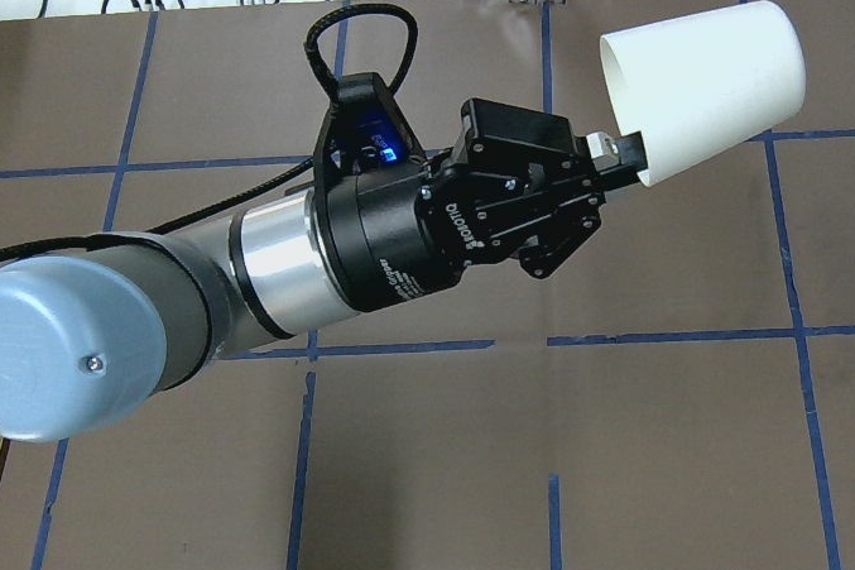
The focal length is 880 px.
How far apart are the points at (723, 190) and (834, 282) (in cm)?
15.3
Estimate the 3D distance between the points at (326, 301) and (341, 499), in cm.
39.6
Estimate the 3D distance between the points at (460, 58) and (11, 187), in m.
0.531
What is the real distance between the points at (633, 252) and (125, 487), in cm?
55.3
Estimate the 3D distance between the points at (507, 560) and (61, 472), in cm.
44.6
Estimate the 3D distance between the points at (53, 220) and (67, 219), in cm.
1.6
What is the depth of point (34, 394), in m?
0.362
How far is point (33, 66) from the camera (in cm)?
108.2
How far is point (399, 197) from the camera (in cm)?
45.3
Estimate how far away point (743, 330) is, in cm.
87.4
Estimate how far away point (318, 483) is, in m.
0.836
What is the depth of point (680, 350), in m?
0.871
